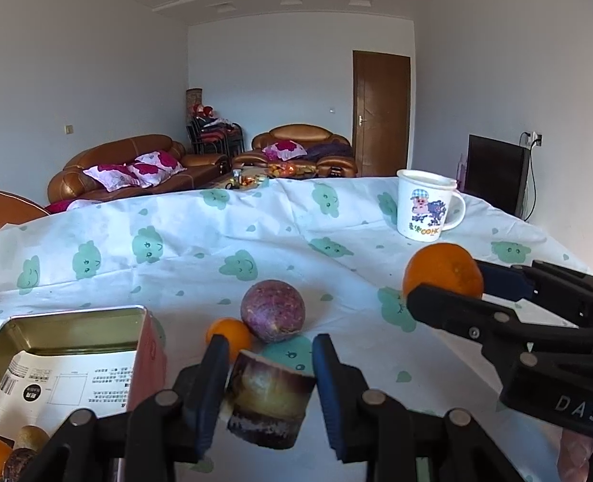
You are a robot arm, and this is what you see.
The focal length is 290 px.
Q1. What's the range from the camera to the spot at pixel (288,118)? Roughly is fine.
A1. About 4.2 m.

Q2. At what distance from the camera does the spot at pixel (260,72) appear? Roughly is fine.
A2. About 4.0 m.

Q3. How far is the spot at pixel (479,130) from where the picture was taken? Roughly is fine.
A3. About 2.0 m.

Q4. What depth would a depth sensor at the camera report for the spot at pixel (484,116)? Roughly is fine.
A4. About 1.9 m.

